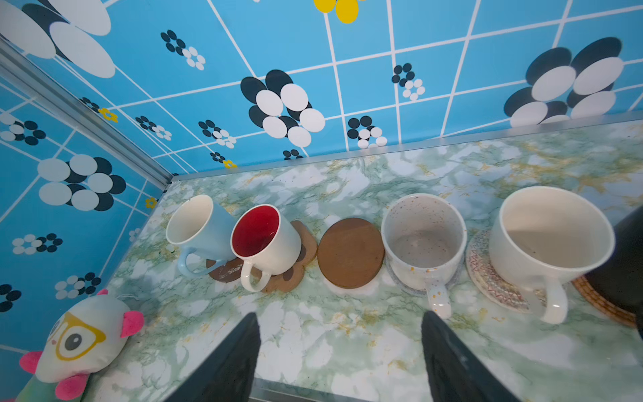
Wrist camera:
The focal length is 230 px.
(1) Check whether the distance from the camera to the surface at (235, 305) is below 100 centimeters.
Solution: yes
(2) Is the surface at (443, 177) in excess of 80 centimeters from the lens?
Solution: no
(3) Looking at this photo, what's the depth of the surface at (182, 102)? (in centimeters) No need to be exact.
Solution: Maybe 49 centimeters.
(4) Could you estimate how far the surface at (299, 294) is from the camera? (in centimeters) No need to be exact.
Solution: About 36 centimeters.
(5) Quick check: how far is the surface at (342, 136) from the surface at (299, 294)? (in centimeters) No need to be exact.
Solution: Estimated: 32 centimeters.
